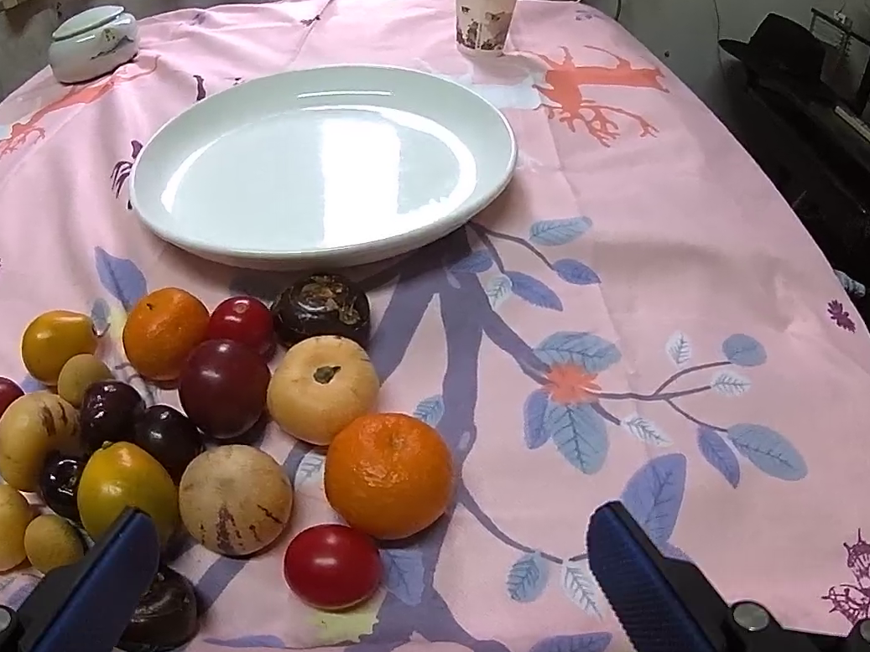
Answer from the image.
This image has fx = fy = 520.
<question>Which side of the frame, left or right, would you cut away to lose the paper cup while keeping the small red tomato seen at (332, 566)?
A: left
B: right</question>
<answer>B</answer>
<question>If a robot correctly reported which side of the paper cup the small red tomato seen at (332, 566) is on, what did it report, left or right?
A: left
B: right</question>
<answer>A</answer>
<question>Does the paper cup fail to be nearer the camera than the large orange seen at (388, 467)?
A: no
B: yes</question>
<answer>B</answer>
